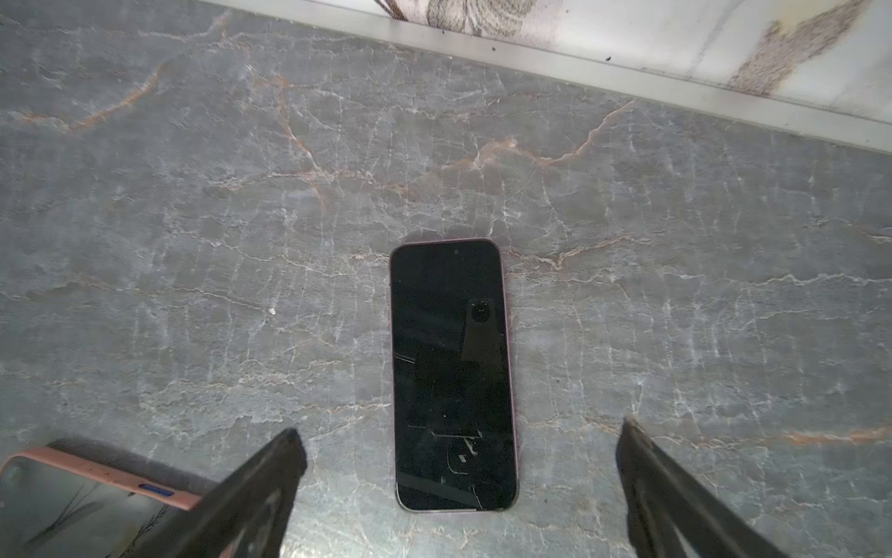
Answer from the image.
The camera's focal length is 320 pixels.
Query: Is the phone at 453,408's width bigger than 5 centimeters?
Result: yes
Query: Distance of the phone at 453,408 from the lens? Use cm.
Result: roughly 18.4 centimeters
